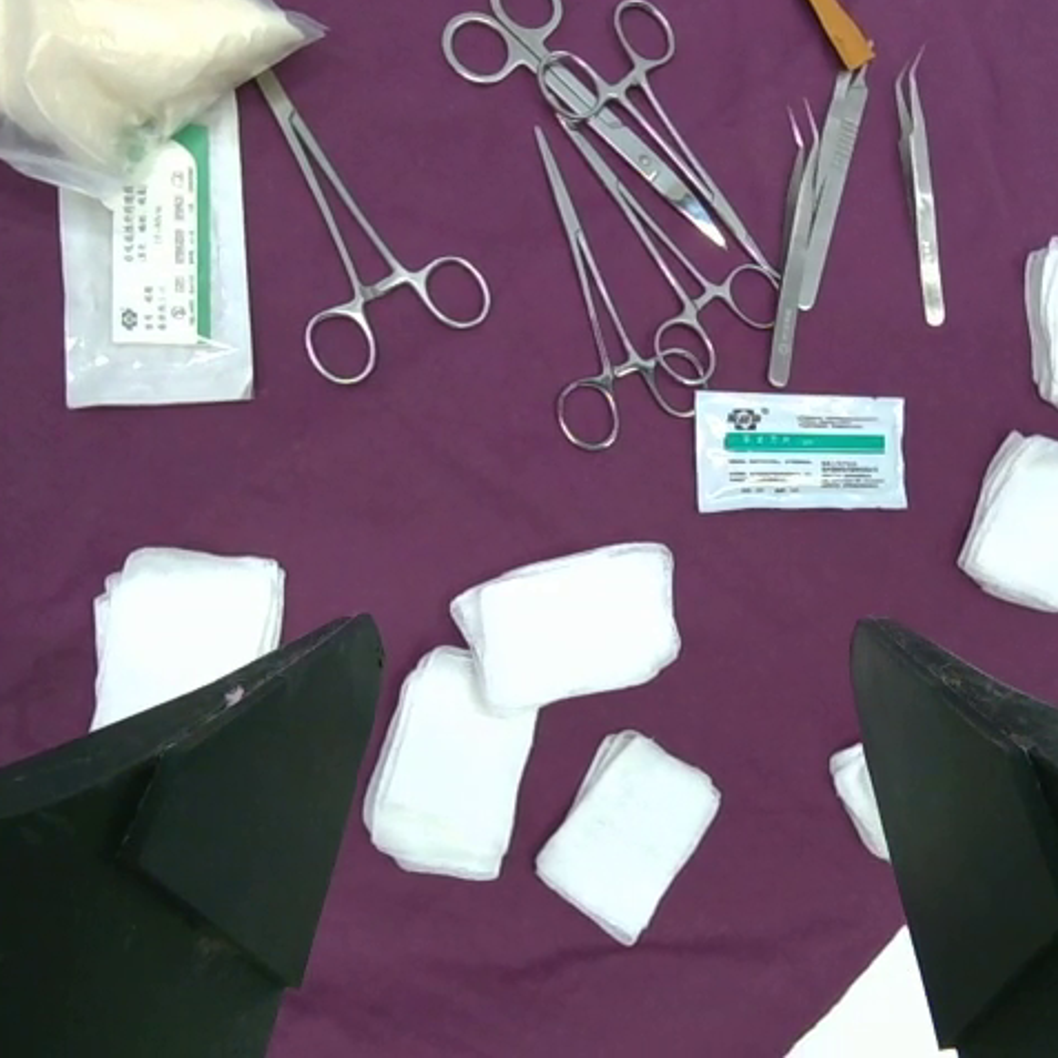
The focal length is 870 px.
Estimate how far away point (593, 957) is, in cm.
33.2
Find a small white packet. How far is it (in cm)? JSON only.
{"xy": [156, 265], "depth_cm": 29.8}
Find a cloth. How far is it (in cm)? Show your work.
Position in the image: (442, 797)
Opposite edges: (420, 871), (480, 692)
Apparent span = √((480 - 420)² + (871 - 692)²) = 189 px
Actual span ≈ 6.7 cm
Distance from the camera = focal length · actual span / apparent span = 870 · 6.7 / 189 = 30.8 cm
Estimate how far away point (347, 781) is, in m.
0.134
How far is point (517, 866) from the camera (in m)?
0.327
